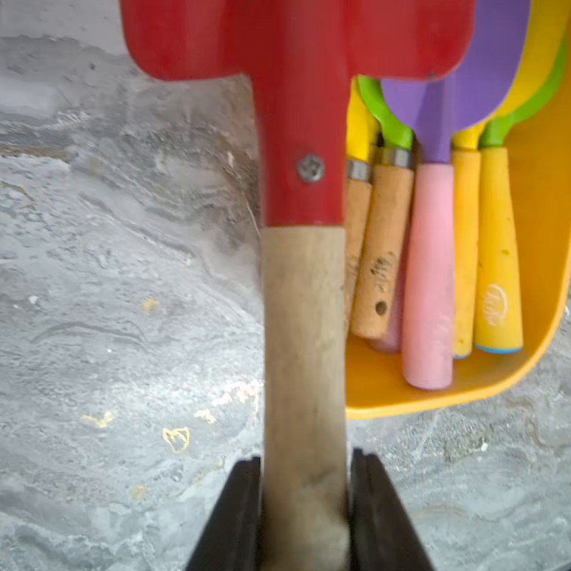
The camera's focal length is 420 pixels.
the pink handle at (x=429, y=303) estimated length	10cm
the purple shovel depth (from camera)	19cm
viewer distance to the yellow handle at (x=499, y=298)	22cm
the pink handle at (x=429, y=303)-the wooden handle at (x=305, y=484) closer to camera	The wooden handle
